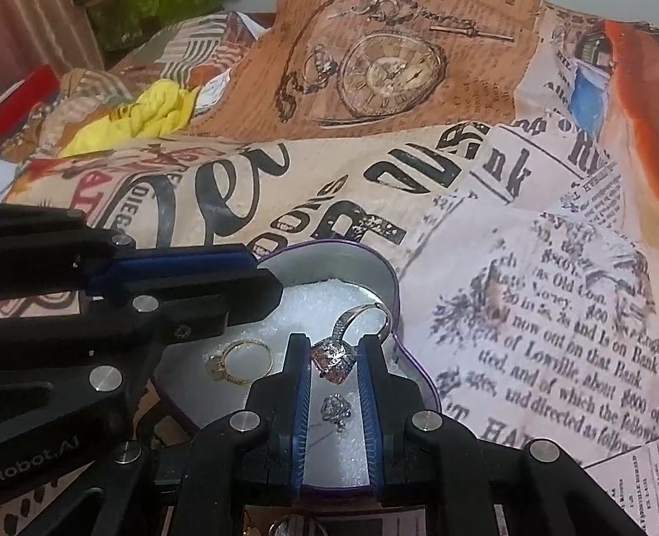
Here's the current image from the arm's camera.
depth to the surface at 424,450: 7 cm
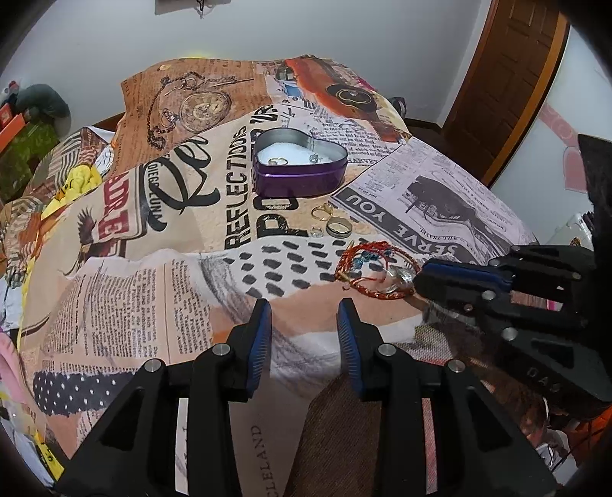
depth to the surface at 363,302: 15 cm
